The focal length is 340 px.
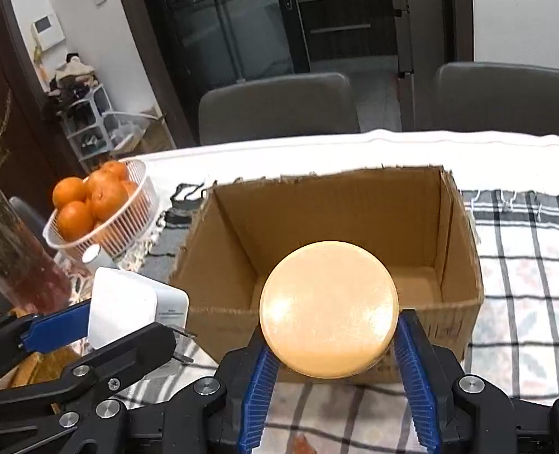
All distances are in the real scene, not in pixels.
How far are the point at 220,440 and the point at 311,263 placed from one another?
0.179 ft

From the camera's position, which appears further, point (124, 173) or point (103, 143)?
point (103, 143)

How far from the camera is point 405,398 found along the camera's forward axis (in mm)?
282

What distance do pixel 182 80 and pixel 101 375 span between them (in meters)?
1.90

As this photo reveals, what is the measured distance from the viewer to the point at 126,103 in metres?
1.76

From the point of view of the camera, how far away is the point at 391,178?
0.989 ft

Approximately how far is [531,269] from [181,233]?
0.52 m

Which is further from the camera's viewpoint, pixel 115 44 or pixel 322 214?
pixel 115 44

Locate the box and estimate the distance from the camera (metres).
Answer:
[332, 216], 0.348 metres

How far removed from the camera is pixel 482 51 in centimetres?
106.5

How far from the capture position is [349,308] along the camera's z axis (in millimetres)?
90

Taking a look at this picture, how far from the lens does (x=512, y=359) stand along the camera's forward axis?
0.878ft

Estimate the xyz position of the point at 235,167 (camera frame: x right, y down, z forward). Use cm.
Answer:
(-8.8, -11.6, 67.3)

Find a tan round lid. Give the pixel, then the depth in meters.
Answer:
[329, 308], 0.092 meters

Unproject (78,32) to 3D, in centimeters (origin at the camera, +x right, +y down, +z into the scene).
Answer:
(-120.2, -108.3, 149.2)

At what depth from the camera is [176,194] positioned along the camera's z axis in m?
0.66

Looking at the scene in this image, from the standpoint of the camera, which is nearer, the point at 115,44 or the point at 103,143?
the point at 115,44

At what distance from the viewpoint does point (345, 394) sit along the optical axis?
0.30 meters

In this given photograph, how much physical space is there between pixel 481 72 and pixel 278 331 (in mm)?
698
